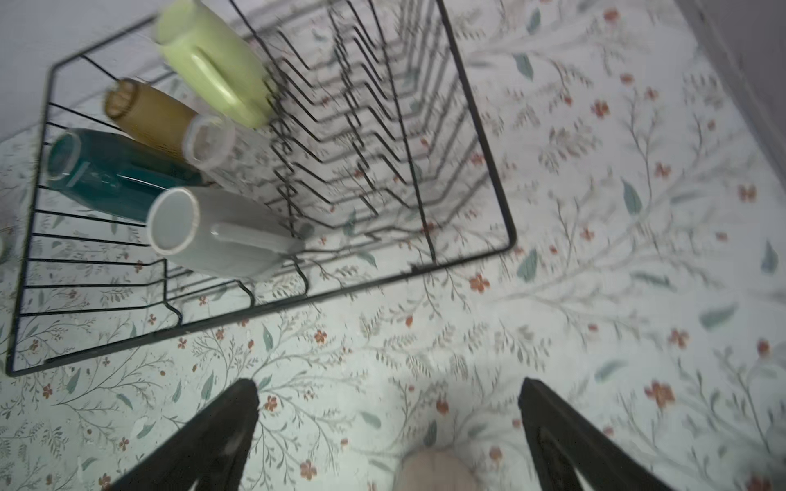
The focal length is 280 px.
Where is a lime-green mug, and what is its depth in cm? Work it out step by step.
Pixel: (206, 52)
Endpoints: (193, 88), (241, 38)
Size in pixels = √((241 − 193)² + (88 − 38)²) = 69 px
Physical size ≈ 7.3 cm
Depth = focal length × physical size ÷ size in pixels = 280 × 7.3 ÷ 69 = 29.6 cm
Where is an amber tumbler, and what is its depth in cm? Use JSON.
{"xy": [148, 115], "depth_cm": 31.8}
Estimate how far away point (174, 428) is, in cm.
33.3
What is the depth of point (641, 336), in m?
0.240
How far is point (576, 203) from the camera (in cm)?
27.1
